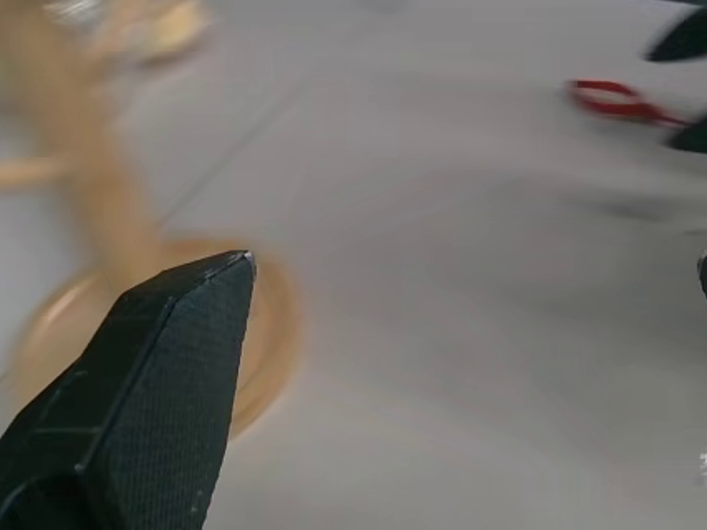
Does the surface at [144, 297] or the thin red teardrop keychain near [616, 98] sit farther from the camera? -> The thin red teardrop keychain near [616, 98].
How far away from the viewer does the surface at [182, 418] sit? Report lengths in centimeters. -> The surface at [182, 418] sits about 7.6 cm away.
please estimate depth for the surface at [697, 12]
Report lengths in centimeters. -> Around 29.8 cm.
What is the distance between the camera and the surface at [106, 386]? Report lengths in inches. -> Roughly 2.6 in from the viewpoint.
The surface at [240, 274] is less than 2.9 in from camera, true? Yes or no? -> No.
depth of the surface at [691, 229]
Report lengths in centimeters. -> Estimated at 33.4 cm.
